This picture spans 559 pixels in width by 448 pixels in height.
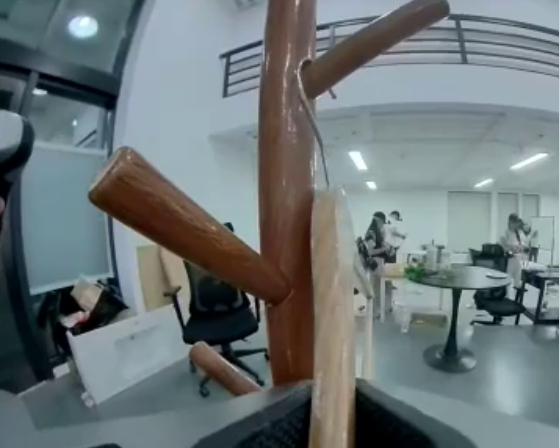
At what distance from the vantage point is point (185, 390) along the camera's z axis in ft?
5.253

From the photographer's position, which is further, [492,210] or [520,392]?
[492,210]

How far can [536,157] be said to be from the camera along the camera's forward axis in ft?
8.745

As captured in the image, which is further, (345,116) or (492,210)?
(492,210)

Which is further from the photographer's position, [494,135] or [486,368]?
[494,135]

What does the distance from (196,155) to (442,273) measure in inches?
129.04

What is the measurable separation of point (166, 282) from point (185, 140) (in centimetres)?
180.8

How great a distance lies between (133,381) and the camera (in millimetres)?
1704

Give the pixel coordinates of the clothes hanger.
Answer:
[328,378]

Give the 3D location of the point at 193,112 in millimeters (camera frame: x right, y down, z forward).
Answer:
(-1220, -1542, 3246)

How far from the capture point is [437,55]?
2252 millimetres

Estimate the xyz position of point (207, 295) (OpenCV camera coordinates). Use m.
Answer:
(-0.642, 0.598, 2.026)

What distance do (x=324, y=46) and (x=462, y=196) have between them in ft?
17.373

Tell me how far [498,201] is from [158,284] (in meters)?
7.760

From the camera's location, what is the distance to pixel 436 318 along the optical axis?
2.275 meters

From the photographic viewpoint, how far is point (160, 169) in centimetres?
280.7

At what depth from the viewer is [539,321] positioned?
1.554 metres

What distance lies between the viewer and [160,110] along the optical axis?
2769 millimetres
